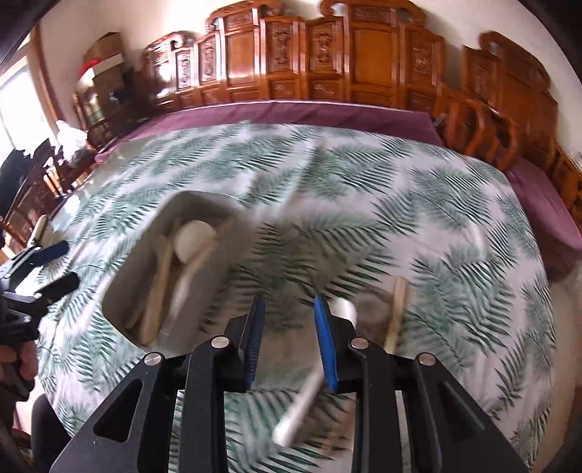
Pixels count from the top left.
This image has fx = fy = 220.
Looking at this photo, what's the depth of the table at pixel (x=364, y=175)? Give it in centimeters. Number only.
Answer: 35.7
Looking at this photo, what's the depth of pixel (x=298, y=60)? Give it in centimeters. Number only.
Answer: 84.7
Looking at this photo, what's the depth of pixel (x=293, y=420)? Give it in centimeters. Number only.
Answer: 15.9
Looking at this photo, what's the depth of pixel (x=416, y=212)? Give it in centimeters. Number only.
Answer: 29.7
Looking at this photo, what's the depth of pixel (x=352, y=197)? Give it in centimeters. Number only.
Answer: 32.6
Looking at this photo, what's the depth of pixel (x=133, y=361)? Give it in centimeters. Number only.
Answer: 20.0
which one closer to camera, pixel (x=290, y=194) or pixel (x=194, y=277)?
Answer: pixel (x=194, y=277)
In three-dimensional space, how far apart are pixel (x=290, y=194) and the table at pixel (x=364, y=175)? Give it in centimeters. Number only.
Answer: 13.4
